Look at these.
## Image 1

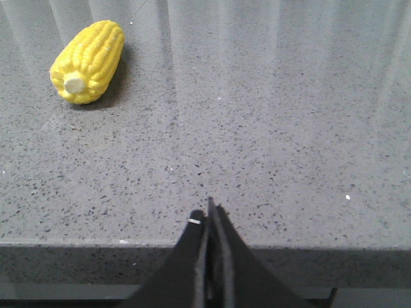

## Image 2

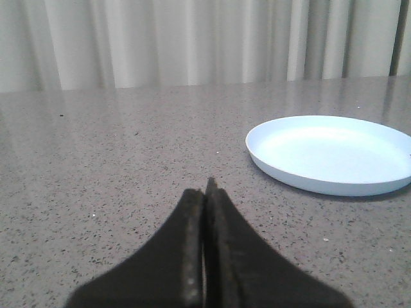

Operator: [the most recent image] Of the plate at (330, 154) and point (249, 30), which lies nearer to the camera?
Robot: the plate at (330, 154)
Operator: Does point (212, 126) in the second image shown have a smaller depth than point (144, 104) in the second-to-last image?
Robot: no
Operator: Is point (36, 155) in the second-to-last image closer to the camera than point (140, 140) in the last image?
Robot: yes
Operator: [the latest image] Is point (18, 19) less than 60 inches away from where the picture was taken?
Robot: yes
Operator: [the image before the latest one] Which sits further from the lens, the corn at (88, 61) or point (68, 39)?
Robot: point (68, 39)
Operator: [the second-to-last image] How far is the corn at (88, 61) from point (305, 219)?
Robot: 8.4 inches
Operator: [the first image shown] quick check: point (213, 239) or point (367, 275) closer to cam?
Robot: point (213, 239)
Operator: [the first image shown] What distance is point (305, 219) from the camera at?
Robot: 7.0 inches
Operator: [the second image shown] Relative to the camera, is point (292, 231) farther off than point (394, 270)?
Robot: yes
